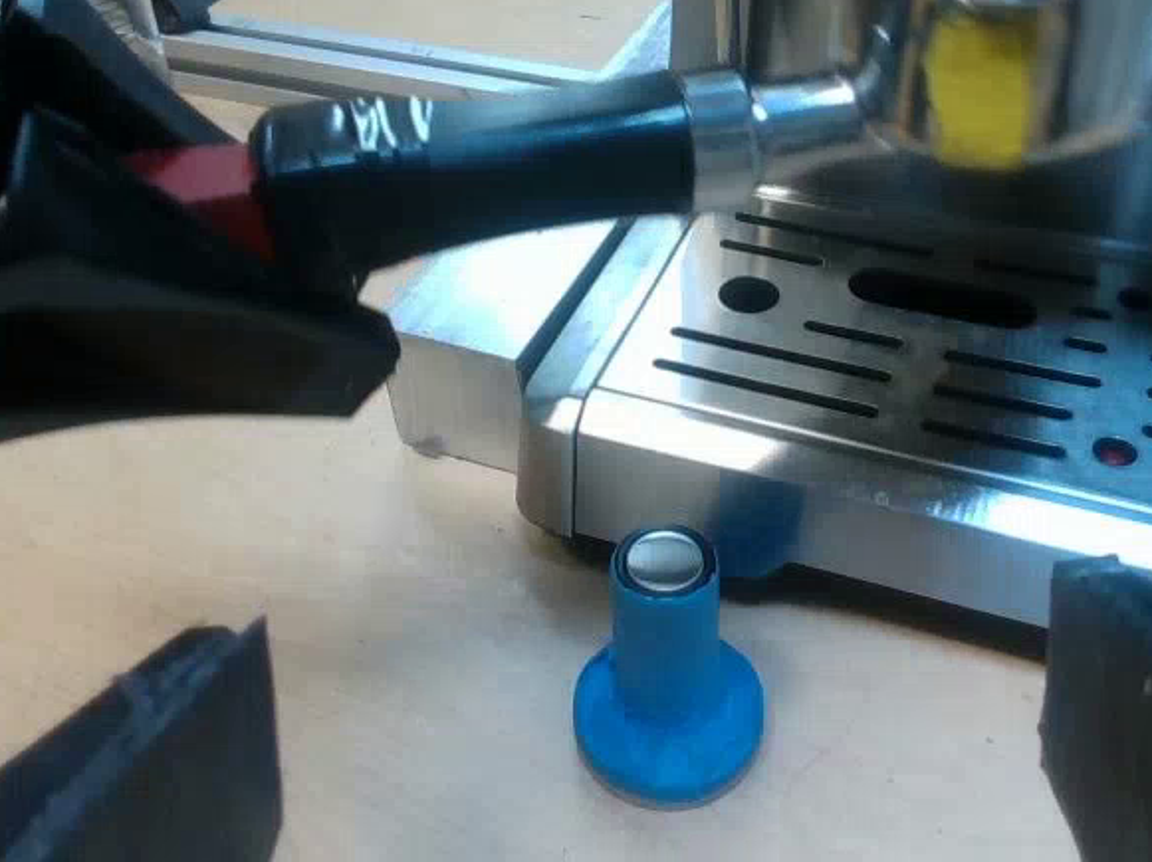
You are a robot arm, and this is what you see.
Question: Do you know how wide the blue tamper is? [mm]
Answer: 46 mm

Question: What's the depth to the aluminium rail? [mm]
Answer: 574 mm

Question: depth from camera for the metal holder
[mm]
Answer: 185 mm

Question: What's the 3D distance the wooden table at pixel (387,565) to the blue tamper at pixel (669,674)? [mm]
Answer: 120 mm

